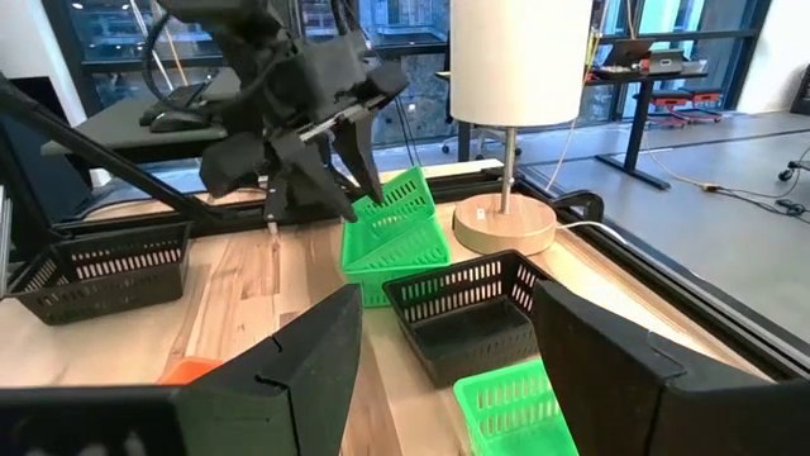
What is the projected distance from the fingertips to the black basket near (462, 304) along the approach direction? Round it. 29 centimeters
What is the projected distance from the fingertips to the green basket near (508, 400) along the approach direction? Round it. 14 centimeters
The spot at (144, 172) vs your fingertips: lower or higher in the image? higher
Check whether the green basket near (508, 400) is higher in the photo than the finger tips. no
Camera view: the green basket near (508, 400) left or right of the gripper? right
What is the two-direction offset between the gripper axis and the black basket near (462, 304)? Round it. 4 centimeters to the right, then 18 centimeters down
